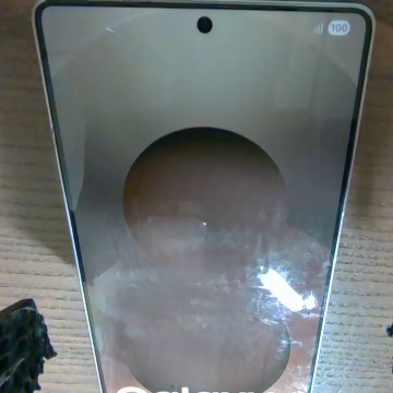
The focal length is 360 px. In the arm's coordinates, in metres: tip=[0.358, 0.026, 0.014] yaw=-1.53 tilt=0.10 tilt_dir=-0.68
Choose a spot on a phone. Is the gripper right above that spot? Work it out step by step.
Phone: pixel (204, 207)
Going straight down, the gripper lands at: (223, 285)
Error right in the image ≈ -0.006 m
Error up in the image ≈ 0.027 m
Image right, in the arm's axes = (cos(yaw), sin(yaw)) = (cos(-1.53), sin(-1.53)) = (0.041, -0.999)
Image up, in the arm's axes = (-sin(yaw), cos(yaw)) = (0.999, 0.041)
Move = error right * image right + error up * image up = -0.006 * (0.041, -0.999) + 0.027 * (0.999, 0.041) = (0.027, 0.007) m
Target = tip + move = (0.358, 0.026) + (0.027, 0.007) = (0.385, 0.033) m
Length of the move = sqrt(0.027^2 + 0.007^2) = 0.028 m
Lined up (within 0.02 m)? 0.028 >= 0.02, so no
